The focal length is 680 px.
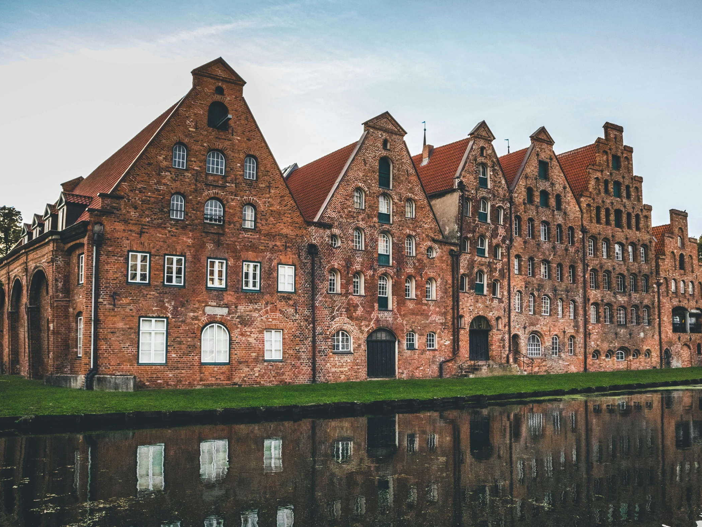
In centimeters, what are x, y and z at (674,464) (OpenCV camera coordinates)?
(604, 375, 1258)

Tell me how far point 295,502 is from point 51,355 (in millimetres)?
24069

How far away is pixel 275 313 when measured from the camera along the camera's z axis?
1265 inches

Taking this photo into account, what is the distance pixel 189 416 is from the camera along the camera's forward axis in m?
20.5

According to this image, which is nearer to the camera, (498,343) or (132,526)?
(132,526)

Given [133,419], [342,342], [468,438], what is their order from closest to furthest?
[468,438], [133,419], [342,342]

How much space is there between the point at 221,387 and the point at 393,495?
799 inches

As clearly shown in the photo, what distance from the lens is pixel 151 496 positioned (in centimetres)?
990

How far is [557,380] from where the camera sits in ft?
124

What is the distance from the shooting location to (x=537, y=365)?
147ft

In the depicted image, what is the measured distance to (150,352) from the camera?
28339mm

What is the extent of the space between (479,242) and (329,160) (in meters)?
10.5

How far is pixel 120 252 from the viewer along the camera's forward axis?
91.8 ft

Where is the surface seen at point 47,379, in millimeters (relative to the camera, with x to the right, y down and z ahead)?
(-13076, 5004, 29747)

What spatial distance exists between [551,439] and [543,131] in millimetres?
34929

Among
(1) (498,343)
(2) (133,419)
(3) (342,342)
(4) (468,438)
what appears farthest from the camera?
(1) (498,343)

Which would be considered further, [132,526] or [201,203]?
[201,203]

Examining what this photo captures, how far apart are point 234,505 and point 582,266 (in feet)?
144

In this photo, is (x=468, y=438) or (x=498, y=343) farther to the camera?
(x=498, y=343)

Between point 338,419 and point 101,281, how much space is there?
12.1m

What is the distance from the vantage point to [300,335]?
32.9m

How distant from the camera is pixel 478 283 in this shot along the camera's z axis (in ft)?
137

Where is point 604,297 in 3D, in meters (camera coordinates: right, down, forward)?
(18.89, 2.53, 50.48)
